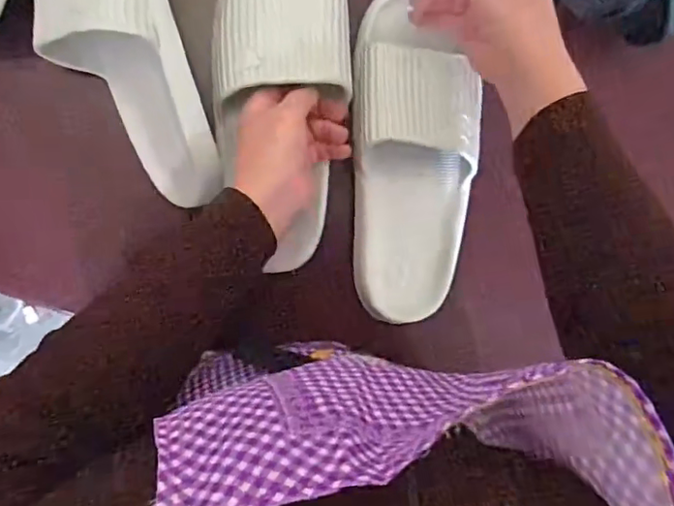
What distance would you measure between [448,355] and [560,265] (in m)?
0.178

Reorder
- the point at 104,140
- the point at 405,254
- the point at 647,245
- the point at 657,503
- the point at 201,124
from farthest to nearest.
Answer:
1. the point at 405,254
2. the point at 104,140
3. the point at 201,124
4. the point at 647,245
5. the point at 657,503

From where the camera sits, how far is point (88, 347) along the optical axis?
363mm

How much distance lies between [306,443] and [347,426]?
0.071 feet

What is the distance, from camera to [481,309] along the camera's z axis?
21.10 inches

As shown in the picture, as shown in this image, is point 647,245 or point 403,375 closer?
point 403,375

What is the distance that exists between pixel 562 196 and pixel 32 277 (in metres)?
0.411

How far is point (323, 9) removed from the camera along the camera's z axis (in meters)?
0.430

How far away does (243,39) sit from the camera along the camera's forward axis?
43.2 centimetres

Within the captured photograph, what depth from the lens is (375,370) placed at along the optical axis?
317mm

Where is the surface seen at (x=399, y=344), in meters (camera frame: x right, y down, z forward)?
(0.055, 0.081, 0.532)

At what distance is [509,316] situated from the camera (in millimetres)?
530

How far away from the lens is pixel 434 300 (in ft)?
1.707

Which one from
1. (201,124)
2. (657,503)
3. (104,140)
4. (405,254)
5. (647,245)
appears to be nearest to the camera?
(657,503)

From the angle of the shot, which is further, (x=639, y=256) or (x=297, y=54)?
(x=297, y=54)

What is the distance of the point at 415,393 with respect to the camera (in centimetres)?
29.9

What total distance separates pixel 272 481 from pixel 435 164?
342 millimetres

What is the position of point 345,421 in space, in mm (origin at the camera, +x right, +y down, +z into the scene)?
(3, 68, 244)

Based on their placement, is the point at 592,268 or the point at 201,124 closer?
the point at 592,268

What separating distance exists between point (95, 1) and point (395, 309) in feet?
1.123

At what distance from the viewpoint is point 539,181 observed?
38.4 cm

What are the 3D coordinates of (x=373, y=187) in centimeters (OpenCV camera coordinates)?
(3.0, -5.7, 48.4)

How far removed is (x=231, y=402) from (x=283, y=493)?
0.227 ft
